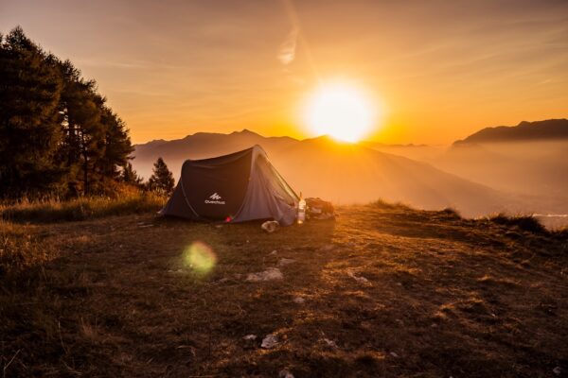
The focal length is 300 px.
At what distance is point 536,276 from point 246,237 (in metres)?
6.27

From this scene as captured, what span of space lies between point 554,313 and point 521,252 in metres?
3.52

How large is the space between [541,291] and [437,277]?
61.8 inches

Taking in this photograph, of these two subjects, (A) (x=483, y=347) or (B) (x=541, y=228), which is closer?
(A) (x=483, y=347)

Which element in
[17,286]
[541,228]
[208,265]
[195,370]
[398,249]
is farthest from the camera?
[541,228]

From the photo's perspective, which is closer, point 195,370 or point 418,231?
point 195,370

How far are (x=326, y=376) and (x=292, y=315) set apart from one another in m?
1.13

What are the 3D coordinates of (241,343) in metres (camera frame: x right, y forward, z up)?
(-0.47, 3.32, -1.73)

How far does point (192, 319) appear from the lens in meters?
3.74

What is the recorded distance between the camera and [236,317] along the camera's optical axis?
3846mm

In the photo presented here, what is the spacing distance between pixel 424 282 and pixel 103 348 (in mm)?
4781

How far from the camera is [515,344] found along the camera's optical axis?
11.2ft

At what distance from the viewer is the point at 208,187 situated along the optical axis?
10234mm

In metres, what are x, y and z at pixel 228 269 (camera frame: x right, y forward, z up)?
(-1.04, 5.55, -1.51)

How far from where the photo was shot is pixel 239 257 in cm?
629

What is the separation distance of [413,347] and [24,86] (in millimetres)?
25402

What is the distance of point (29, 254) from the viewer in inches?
215

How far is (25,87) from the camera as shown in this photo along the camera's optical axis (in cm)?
1900

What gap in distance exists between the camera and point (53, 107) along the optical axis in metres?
20.1

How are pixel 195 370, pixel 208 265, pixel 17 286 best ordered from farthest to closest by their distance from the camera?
pixel 208 265, pixel 17 286, pixel 195 370

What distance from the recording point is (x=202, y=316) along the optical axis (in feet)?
12.6

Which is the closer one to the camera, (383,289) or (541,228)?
(383,289)

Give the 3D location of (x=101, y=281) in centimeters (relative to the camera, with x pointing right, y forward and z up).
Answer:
(-296, 483, -150)
